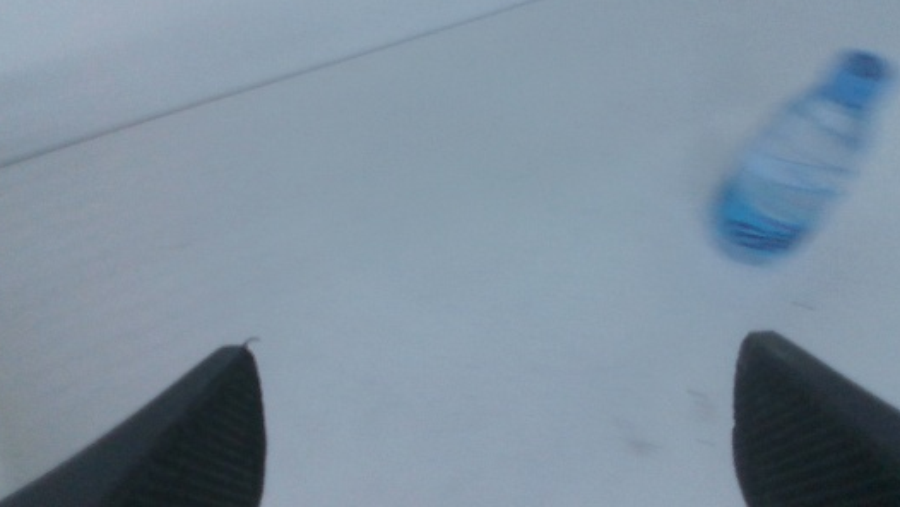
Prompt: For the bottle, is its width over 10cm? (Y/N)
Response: N

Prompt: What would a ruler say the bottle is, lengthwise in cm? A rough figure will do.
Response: Around 16cm long.

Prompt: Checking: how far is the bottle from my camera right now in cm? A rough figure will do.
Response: I'd say 45cm.

